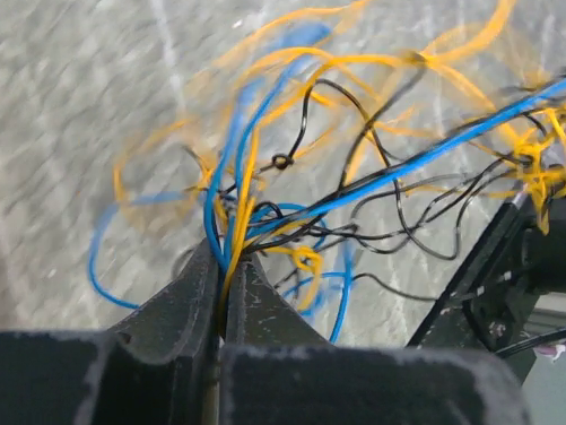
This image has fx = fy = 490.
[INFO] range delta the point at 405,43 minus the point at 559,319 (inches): -3.8
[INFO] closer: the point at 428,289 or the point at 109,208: point at 109,208
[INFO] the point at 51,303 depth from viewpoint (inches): 8.7
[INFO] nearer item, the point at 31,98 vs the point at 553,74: point at 31,98
